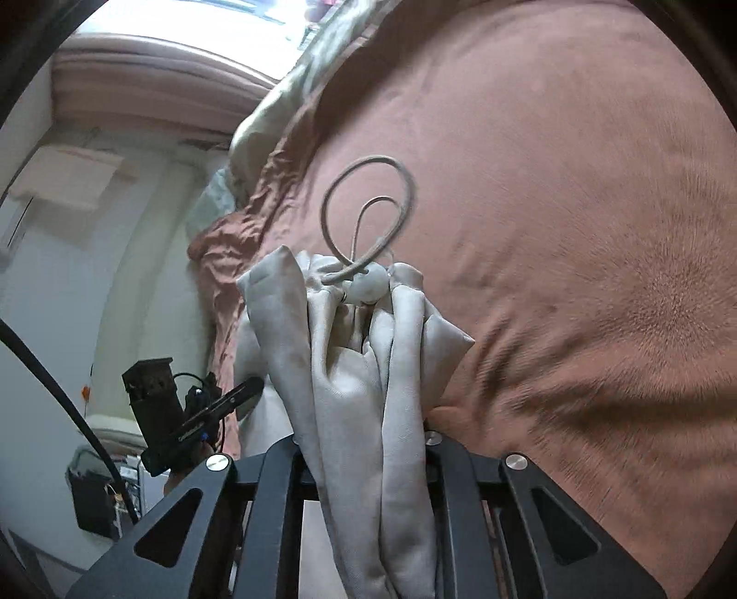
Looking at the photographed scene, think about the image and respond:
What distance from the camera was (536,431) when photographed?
135mm

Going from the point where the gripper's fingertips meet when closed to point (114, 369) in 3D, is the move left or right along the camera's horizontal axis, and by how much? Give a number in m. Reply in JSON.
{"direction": "left", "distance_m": 1.137}

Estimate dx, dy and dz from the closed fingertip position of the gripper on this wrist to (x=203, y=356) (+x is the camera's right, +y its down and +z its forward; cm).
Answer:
(-72.9, 16.8, 106.4)

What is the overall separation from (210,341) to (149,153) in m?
1.33

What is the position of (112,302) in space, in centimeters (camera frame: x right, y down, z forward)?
(-122.4, -4.4, 104.7)

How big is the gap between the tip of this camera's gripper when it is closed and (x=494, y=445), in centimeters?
9.2

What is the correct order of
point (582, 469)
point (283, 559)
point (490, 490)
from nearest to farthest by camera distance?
point (283, 559)
point (490, 490)
point (582, 469)

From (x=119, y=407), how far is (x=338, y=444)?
142.8 centimetres

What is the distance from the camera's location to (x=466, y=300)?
0.679 feet

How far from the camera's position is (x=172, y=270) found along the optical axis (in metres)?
1.25

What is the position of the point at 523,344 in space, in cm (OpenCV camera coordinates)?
(9.6, 2.0, 15.7)

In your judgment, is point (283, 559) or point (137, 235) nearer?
point (283, 559)

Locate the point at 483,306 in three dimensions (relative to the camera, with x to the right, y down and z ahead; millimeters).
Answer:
(84, -4, 193)

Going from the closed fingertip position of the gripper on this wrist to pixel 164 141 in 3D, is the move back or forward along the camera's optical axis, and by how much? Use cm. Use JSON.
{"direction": "forward", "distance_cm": 112.7}

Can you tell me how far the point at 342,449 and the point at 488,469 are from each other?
44 millimetres

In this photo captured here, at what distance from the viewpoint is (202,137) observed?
4.320ft

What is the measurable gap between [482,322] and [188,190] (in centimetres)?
180.3

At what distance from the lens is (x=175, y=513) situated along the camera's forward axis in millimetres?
50

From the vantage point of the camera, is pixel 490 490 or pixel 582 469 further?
pixel 582 469

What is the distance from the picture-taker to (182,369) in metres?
1.12

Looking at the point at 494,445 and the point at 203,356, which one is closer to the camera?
the point at 494,445

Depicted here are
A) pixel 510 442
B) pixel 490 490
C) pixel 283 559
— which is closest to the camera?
pixel 283 559

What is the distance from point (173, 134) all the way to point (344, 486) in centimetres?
194.0

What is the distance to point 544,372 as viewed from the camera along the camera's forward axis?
0.14 metres

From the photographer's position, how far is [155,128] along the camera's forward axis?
3.747ft

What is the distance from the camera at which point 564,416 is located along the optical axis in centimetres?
12.3
